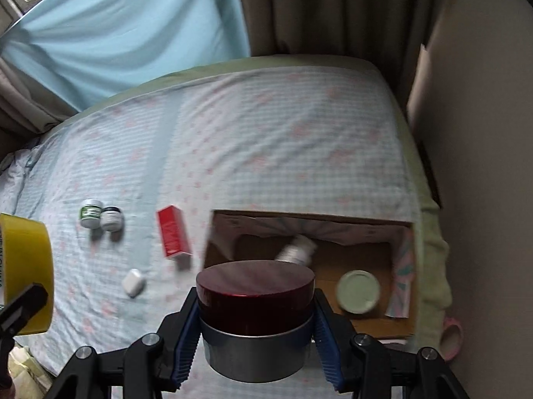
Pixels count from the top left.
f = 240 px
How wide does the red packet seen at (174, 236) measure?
approximately 5.2 centimetres
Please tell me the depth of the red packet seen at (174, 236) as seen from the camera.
approximately 44.3 centimetres
